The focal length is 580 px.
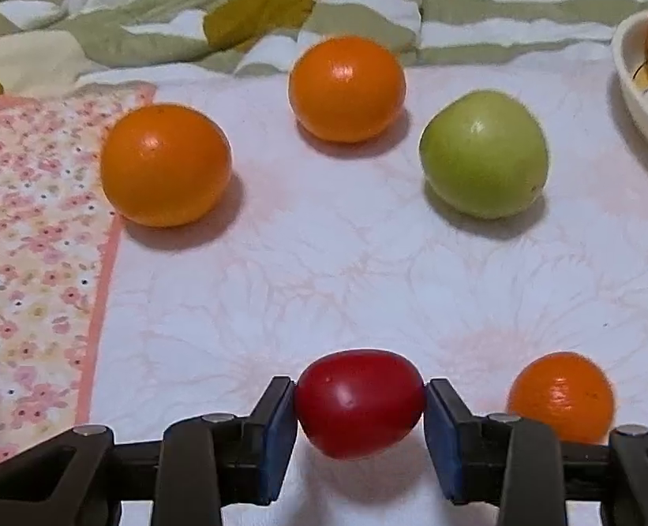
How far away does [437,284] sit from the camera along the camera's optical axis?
0.770ft

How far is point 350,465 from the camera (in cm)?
19.0

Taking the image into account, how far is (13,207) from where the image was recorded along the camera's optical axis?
0.894 ft

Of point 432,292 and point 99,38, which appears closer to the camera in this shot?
point 432,292

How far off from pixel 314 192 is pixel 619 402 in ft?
0.521

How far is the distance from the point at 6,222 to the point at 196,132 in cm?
11.5

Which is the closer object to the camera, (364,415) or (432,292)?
(364,415)

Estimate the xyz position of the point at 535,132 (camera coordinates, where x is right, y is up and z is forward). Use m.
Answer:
(0.087, 0.054, 0.230)

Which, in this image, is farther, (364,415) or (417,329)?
(417,329)

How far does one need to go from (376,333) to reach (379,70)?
12.6cm

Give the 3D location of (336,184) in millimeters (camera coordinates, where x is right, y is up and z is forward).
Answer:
(6, 36, 272)

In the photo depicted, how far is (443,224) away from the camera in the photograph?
0.254 meters

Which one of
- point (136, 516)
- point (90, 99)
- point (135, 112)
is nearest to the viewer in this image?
point (136, 516)

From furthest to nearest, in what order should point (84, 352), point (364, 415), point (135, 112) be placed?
point (135, 112) > point (84, 352) > point (364, 415)

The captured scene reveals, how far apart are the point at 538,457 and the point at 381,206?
188 millimetres

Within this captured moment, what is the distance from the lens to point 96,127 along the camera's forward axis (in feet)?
1.005

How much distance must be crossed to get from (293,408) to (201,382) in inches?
3.42

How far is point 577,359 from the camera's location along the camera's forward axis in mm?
180

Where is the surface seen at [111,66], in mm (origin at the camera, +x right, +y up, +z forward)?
(-262, 238, 663)

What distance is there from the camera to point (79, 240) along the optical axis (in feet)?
0.841

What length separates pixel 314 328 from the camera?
224 millimetres

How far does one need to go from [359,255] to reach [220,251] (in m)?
0.059

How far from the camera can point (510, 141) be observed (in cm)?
22.5
